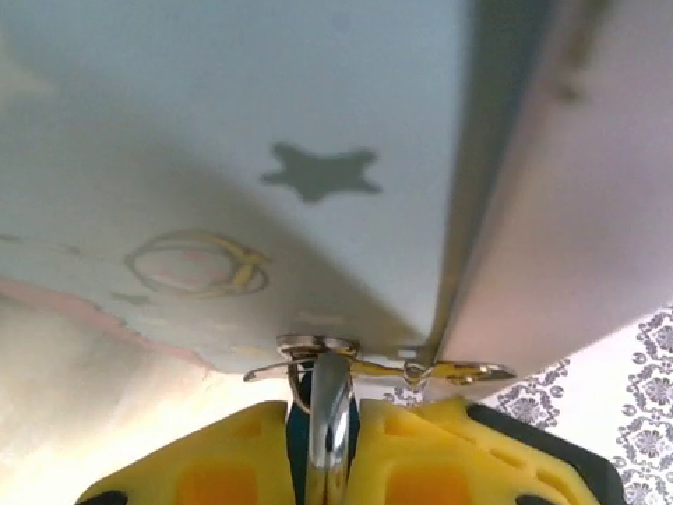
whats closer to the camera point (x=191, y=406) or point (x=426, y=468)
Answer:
point (x=426, y=468)
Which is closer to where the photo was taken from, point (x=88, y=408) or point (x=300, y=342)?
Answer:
point (x=300, y=342)
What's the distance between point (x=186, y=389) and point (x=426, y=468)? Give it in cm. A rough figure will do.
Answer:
14cm
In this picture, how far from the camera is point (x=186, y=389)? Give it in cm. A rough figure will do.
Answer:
20cm
